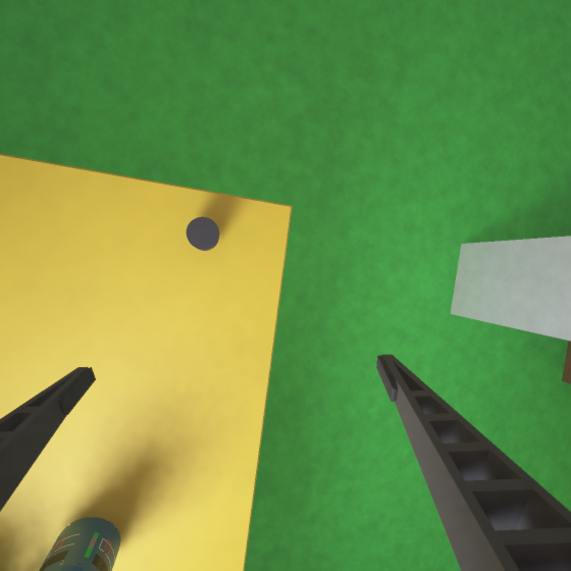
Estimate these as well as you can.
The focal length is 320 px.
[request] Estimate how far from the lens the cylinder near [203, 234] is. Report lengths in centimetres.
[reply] About 32.1 cm from the camera.
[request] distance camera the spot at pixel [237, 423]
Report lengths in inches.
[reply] Depth: 15.1 in.
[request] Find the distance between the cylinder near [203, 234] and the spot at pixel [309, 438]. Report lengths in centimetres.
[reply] My estimate is 129.3 cm.
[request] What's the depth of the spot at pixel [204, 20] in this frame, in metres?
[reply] Close to 1.170 m.
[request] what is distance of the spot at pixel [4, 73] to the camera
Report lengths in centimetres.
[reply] It's 105.4 cm away.
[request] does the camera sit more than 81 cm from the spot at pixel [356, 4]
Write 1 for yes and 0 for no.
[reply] 1
